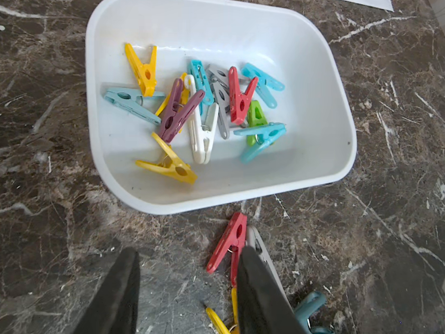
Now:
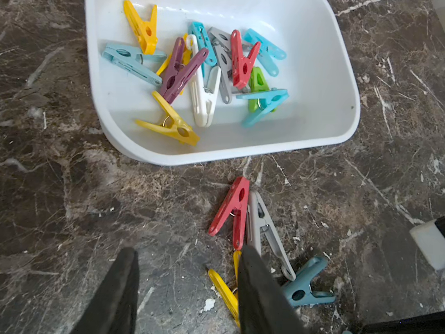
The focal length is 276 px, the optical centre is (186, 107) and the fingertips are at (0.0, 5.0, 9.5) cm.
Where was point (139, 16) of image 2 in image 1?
[139, 58]
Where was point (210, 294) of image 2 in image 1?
[208, 331]
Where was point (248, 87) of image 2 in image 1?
[246, 121]
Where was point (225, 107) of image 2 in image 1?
[223, 143]
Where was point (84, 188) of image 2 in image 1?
[86, 229]
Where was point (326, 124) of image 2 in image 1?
[323, 159]
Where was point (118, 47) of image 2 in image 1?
[119, 91]
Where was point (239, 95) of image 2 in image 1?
[237, 131]
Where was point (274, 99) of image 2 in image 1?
[272, 134]
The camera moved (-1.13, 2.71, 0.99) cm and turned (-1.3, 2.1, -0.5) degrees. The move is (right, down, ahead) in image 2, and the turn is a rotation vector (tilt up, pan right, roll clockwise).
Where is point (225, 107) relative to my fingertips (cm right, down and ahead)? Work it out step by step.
Same point in image 1: (223, 143)
Lens distortion: small, but non-square pixels can throw off triangulation
Depth ≈ 27.2 cm
Right of the camera = (x − centre x) × depth / focal length = (225 − 186) × 27.2 / 276 = 3.8 cm
Down from the camera = (y − centre y) × depth / focal length = (107 − 107) × 27.2 / 276 = 0.0 cm
Offset = (right, down, depth) − fingertips = (3.8, 0.0, 27.2) − (0.0, 5.0, 9.5) = (3.8, -5.0, 17.7) cm
Between the fingers? no
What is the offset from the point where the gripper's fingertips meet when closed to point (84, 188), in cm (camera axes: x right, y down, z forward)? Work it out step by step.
Same point in image 1: (86, 229)
Lens distortion: small, but non-square pixels can throw off triangulation
Depth ≈ 20.3 cm
Right of the camera ≈ -7.6 cm
Down from the camera ≈ 5.6 cm
Offset = (right, down, depth) − fingertips = (-7.6, 5.6, 20.3) − (0.0, 5.0, 9.5) = (-7.6, 0.6, 10.8) cm
Between the fingers? no
